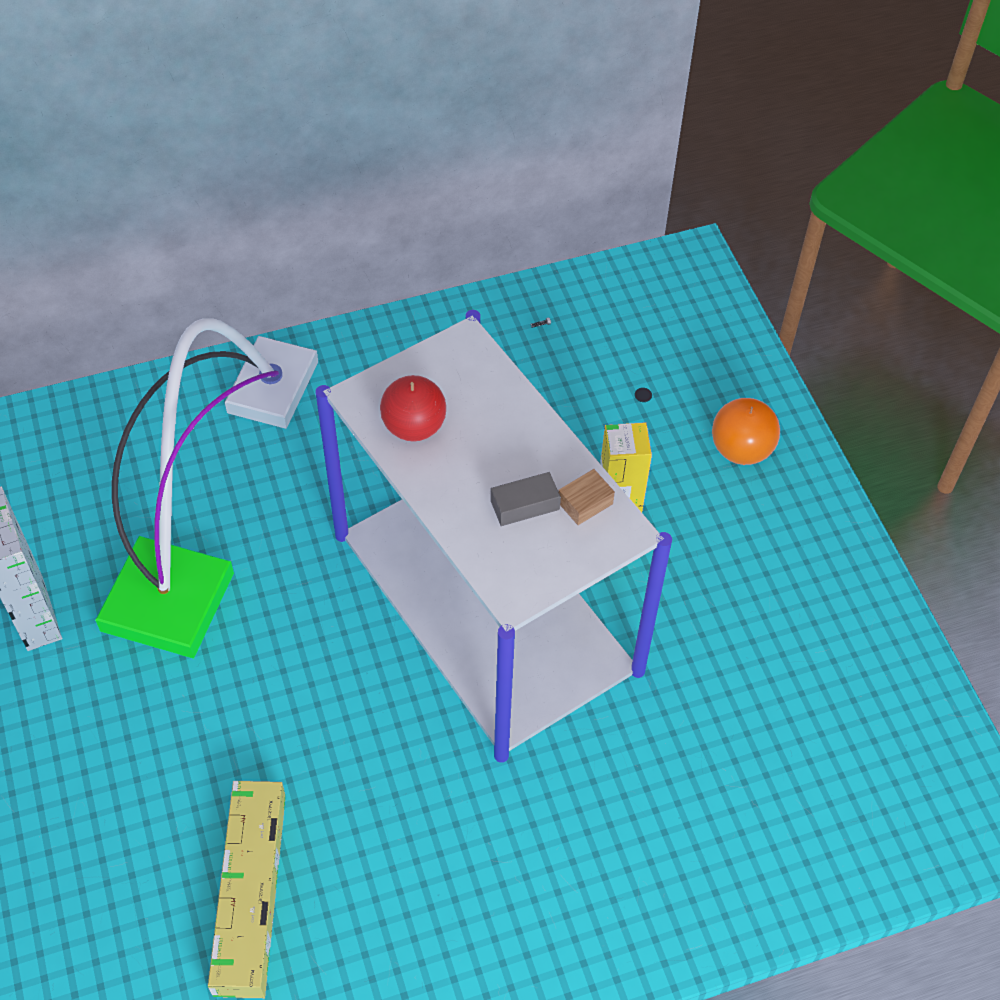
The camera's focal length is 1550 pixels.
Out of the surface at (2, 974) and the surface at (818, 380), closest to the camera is the surface at (2, 974).
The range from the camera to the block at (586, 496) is 1.45 metres.
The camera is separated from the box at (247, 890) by 1.50 metres.
